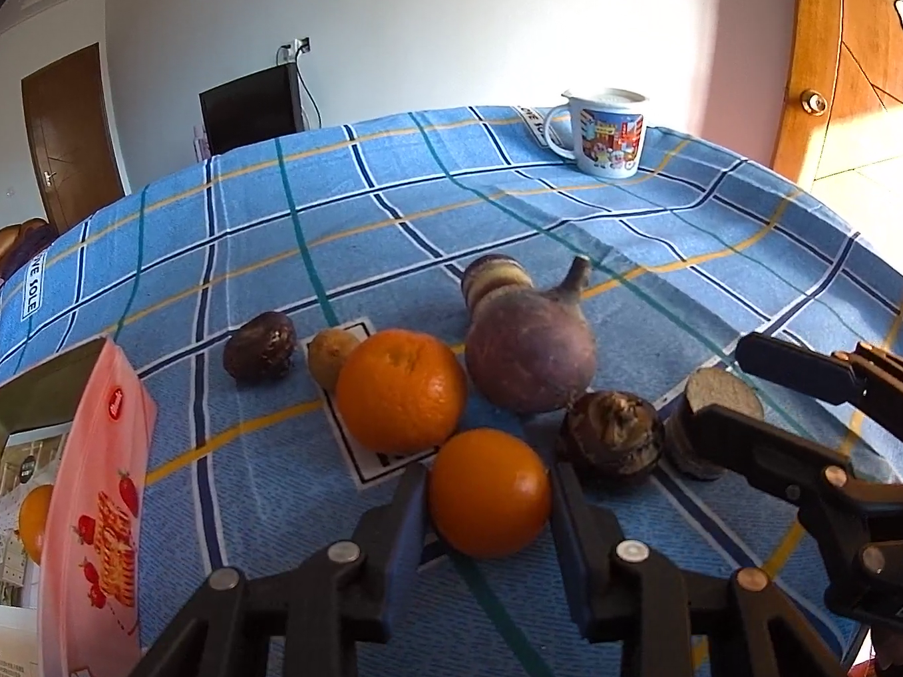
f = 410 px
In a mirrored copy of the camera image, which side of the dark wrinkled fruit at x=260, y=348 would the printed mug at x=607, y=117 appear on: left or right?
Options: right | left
left

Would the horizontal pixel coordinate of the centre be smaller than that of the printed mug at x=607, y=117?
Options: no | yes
yes

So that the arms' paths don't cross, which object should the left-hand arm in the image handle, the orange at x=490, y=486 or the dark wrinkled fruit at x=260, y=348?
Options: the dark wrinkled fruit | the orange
the dark wrinkled fruit

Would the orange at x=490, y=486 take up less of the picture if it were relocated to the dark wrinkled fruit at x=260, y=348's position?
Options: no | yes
yes

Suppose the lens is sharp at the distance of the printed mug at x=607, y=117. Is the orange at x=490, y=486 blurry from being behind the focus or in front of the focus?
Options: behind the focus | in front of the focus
in front of the focus

